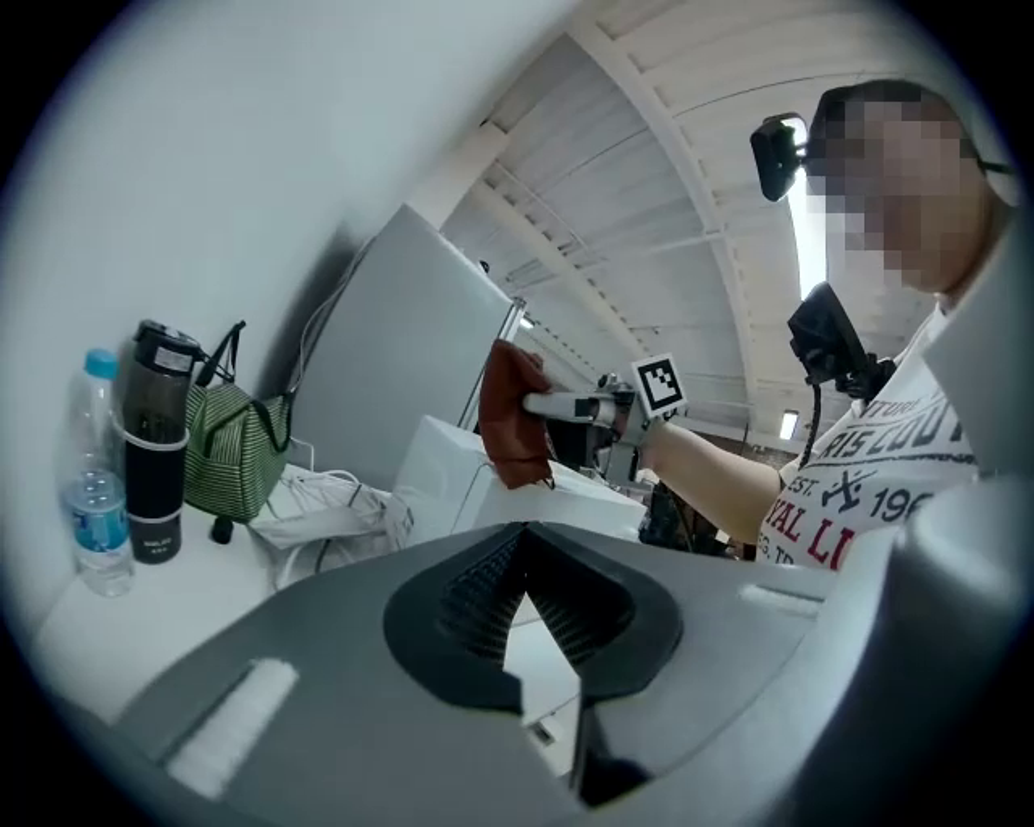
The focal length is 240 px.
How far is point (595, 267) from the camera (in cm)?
226.3
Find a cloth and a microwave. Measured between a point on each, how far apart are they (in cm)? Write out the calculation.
Cloth: pixel (514, 419), depth: about 26.9 cm
Microwave: pixel (487, 486), depth: about 24.9 cm
Offset across the image: about 7.6 cm
Depth offset = 26.9 - 24.9 = 2.0 cm
Straight-line distance = sqrt(offset across the image^2 + depth offset^2) = sqrt(7.6^2 + 2.0^2) = 7.9 cm
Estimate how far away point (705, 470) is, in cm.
23.1
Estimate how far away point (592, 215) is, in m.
1.704
